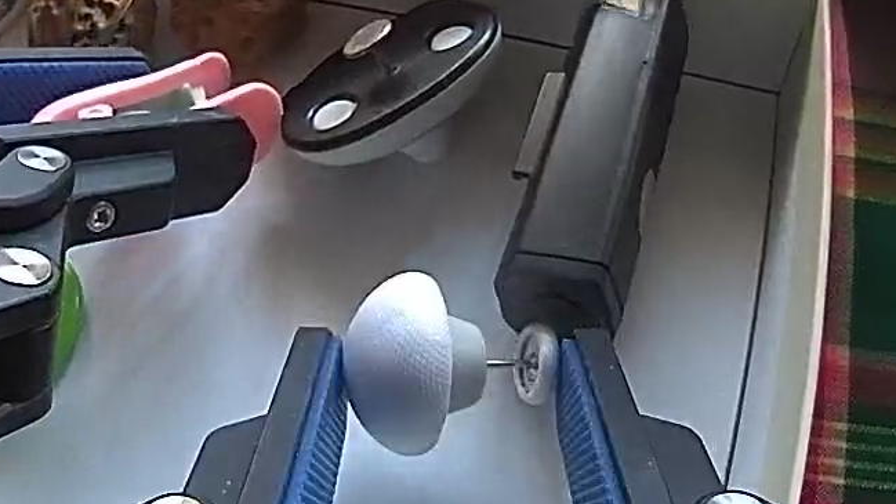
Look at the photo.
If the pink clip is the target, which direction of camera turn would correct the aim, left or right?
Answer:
left
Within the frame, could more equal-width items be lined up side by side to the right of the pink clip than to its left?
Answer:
yes
